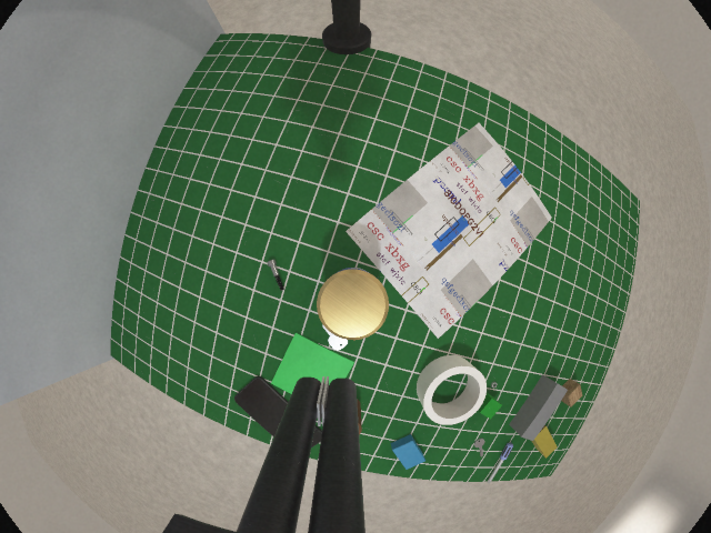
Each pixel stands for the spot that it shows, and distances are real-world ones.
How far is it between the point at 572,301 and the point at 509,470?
1.250 feet

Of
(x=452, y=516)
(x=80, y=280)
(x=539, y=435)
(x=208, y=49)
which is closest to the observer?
(x=80, y=280)

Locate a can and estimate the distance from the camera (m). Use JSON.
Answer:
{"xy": [352, 304], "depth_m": 0.265}

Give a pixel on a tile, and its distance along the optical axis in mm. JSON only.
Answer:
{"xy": [309, 363], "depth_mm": 372}

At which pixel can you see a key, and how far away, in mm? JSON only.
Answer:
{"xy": [336, 341], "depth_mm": 373}

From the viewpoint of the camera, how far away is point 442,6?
1.142 meters

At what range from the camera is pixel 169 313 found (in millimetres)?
373

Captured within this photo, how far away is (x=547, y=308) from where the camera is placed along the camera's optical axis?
1.242 feet

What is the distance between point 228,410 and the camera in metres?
0.376

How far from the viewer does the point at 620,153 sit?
3.836 ft

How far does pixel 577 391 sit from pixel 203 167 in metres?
0.792

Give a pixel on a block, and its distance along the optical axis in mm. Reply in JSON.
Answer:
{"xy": [408, 452], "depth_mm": 359}

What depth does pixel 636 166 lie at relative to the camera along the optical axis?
1.172 m

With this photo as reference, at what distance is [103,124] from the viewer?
0.233 metres

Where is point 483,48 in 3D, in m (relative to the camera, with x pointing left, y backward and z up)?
(-0.821, -1.150, 1.396)

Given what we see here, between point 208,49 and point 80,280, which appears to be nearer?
point 80,280

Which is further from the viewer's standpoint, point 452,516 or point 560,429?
point 452,516

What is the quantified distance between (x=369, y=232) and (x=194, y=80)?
18.30 inches

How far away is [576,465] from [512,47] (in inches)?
128.54

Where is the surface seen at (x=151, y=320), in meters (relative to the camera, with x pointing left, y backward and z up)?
(0.366, -0.372, -0.097)

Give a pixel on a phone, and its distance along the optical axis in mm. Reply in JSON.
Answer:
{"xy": [266, 405], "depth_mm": 368}

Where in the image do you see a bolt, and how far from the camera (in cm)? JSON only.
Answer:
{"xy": [276, 273], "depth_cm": 36.4}

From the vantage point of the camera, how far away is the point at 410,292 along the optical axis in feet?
1.232
